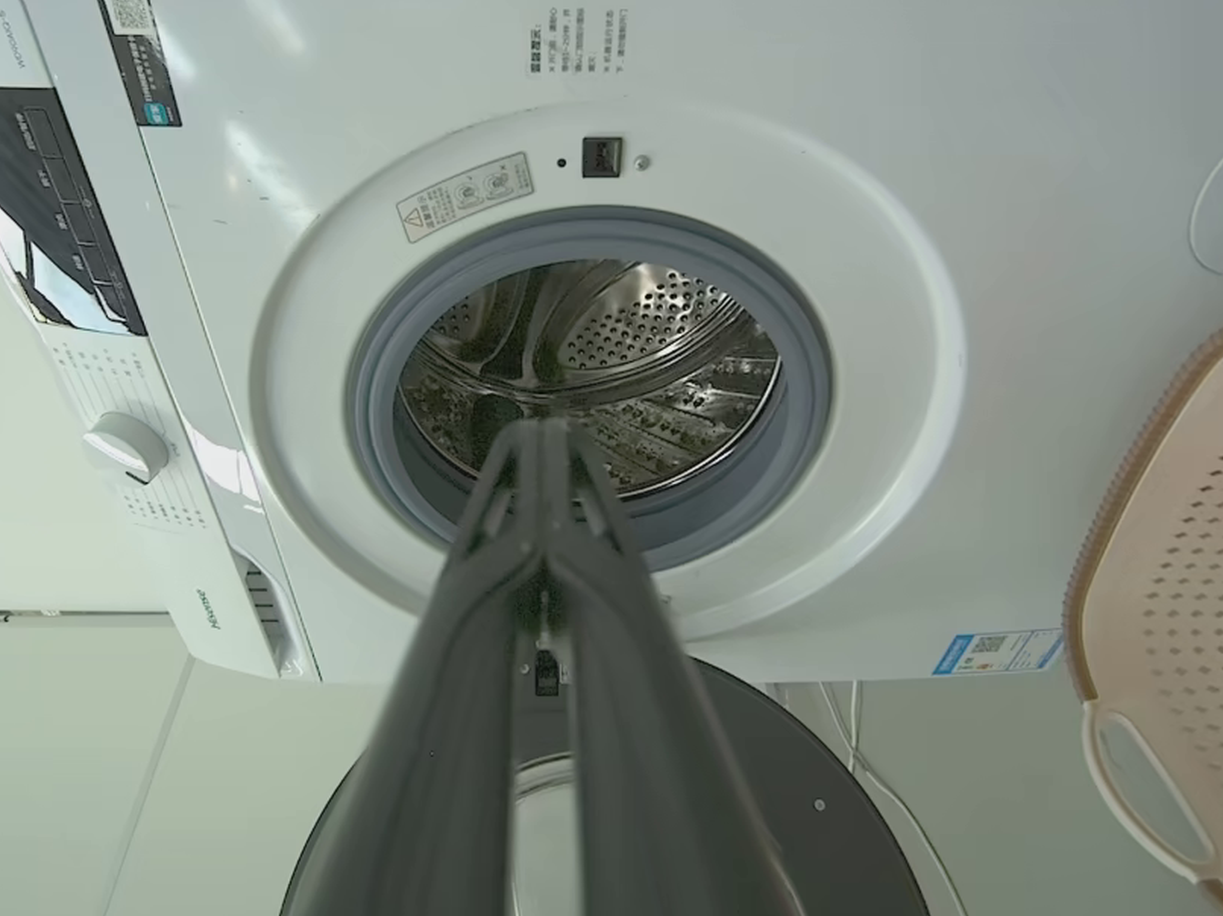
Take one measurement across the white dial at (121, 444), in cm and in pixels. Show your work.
Actual size ≈ 5.2 cm
Edges: (94, 426), (159, 470)
Size in the image = sqrt((159 - 94)^2 + (470 - 426)^2) = 78 px
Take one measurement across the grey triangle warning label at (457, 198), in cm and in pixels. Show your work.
Actual size ≈ 8.0 cm
Edges: (401, 222), (528, 169)
Size in the image = sqrt((528 - 401)^2 + (222 - 169)^2) = 138 px
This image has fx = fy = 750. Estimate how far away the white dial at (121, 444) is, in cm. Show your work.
Depth = focal length * actual size / size in the image = 750 * 5.2 / 78 = 50.0 cm
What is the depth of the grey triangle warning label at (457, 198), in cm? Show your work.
Depth = focal length * actual size / size in the image = 750 * 8.0 / 138 = 43.5 cm
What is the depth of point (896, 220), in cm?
43.4
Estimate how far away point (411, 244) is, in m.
0.448
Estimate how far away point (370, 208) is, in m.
0.429
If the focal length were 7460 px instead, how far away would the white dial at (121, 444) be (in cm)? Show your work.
Depth = focal length * actual size / size in the image = 7460 * 5.2 / 78 = 497.3 cm
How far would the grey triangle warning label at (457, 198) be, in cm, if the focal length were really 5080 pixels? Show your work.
Depth = focal length * actual size / size in the image = 5080 * 8.0 / 138 = 294.5 cm
